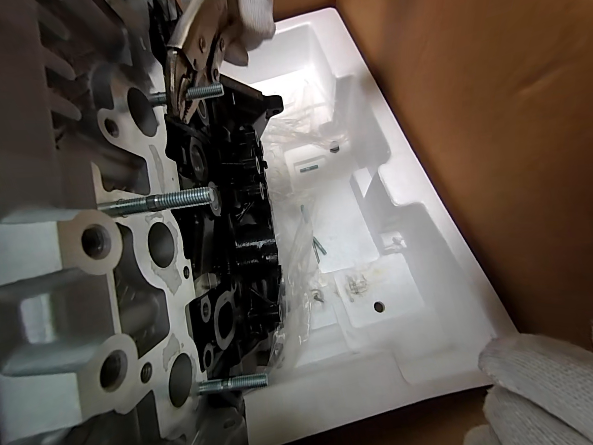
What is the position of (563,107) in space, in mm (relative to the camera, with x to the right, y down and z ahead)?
(217, -94, 207)

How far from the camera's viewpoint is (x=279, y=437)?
279 mm

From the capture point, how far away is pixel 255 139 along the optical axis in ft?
1.109

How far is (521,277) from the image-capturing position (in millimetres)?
281

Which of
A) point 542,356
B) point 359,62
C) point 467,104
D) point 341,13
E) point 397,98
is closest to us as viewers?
point 542,356

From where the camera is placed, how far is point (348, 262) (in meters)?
0.518

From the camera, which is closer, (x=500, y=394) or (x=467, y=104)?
(x=500, y=394)

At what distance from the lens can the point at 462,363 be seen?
38.8cm

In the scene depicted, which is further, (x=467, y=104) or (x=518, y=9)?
(x=467, y=104)

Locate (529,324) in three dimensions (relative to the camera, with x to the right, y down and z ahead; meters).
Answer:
(0.251, 0.110, 0.275)

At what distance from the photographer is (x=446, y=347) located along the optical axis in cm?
41.2

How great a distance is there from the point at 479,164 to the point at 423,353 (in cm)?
30.3

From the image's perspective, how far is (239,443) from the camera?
5.92 inches

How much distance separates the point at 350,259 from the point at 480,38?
380 mm

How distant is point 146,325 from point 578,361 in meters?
0.175

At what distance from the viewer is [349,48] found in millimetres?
506

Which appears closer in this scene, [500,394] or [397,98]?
[500,394]

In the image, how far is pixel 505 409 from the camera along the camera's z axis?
3.65 inches

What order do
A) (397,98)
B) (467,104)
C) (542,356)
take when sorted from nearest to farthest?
(542,356)
(467,104)
(397,98)

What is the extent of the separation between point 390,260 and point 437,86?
0.307 m

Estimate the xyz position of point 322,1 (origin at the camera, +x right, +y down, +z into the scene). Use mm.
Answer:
(54, -470, 541)

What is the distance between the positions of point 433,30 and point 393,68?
0.098 meters

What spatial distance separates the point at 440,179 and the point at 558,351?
32.4cm
